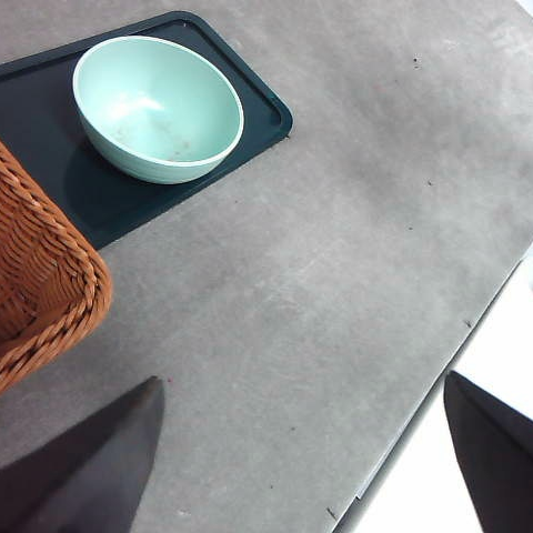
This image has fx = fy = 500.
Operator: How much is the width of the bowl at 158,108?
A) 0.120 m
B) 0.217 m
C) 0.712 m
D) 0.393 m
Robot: A
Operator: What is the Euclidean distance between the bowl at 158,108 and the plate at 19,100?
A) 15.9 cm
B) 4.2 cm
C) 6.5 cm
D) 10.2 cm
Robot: D
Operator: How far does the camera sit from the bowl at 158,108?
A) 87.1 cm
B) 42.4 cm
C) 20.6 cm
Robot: B
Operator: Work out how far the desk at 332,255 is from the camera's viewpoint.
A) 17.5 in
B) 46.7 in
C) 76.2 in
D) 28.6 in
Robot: A
